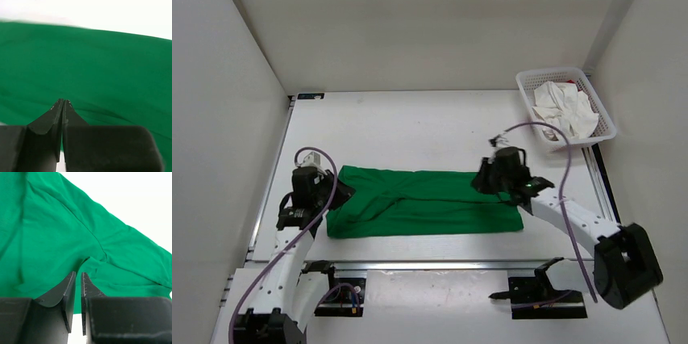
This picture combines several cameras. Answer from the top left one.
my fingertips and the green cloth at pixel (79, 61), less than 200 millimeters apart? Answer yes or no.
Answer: Yes.
